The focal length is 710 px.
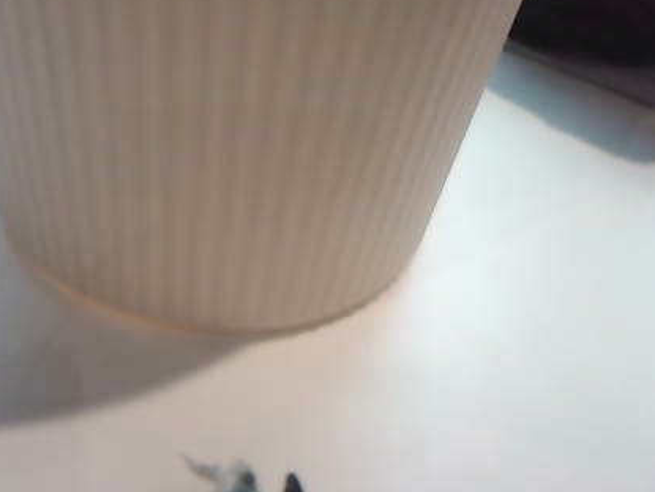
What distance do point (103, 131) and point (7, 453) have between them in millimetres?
103

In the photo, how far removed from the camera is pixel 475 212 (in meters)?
0.361

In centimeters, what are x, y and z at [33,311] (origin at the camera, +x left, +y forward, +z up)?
(10.8, 26.8, -2.4)

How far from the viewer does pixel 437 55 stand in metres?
0.208

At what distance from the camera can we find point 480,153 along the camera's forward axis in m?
0.403

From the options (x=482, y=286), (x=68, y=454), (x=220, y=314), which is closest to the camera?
(x=68, y=454)

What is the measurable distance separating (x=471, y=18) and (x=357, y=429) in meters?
0.141

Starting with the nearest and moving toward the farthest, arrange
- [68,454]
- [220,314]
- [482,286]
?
[68,454] < [220,314] < [482,286]

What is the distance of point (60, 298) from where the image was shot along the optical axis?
27.5 cm

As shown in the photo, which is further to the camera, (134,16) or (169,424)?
(169,424)

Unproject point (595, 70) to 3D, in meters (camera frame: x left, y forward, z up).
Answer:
(-0.196, 0.517, 0.128)

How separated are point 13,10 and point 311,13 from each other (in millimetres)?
83

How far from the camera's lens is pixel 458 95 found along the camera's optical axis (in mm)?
234

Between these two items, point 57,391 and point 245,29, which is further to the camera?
point 57,391

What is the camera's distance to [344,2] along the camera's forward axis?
0.587 feet

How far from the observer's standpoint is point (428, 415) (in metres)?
0.261

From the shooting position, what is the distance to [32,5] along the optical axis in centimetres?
19.0

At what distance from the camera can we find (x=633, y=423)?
0.274m

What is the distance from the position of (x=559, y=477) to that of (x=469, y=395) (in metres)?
0.041

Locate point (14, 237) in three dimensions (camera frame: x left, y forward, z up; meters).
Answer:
(0.123, 0.285, 0.004)

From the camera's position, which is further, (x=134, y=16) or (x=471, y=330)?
(x=471, y=330)

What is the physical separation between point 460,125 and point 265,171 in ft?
0.262

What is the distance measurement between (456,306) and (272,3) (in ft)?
0.561
